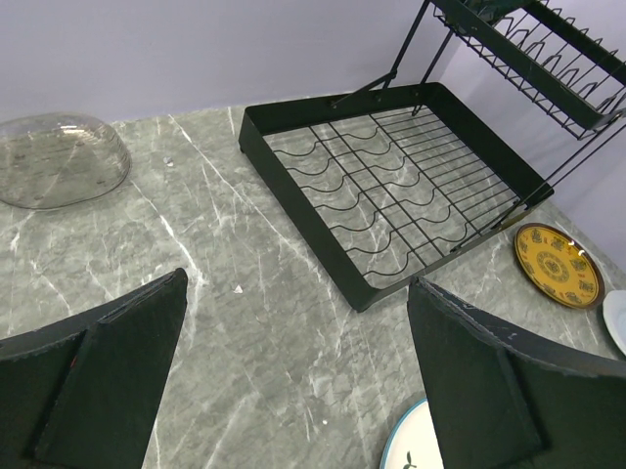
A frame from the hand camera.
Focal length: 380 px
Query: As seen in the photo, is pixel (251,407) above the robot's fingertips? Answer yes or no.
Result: No.
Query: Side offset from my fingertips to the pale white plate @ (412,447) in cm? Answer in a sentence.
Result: The lateral offset of the pale white plate @ (412,447) from the gripper fingertips is 10.2 centimeters right.
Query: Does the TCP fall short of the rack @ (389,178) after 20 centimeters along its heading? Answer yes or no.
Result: Yes
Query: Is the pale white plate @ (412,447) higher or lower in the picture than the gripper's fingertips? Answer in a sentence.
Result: The pale white plate @ (412,447) is lower in the picture.
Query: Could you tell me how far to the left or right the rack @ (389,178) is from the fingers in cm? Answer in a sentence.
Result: To line the gripper up with the rack @ (389,178), it needs to move 11.7 centimeters right.
